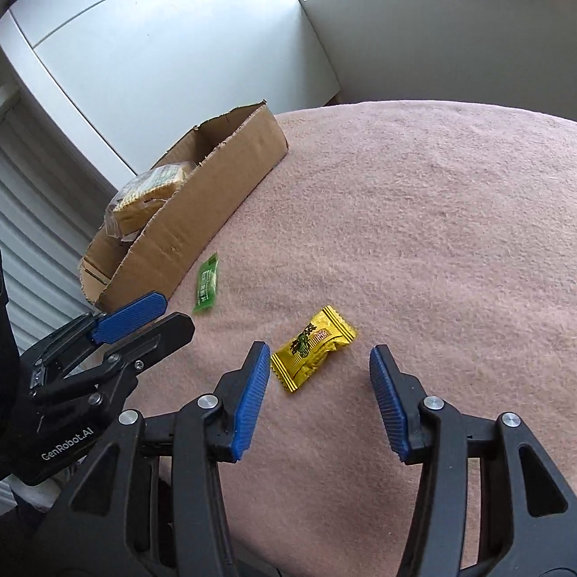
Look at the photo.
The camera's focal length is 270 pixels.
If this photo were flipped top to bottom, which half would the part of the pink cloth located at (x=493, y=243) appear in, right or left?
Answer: Right
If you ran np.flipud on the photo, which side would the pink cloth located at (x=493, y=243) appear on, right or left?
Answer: Right
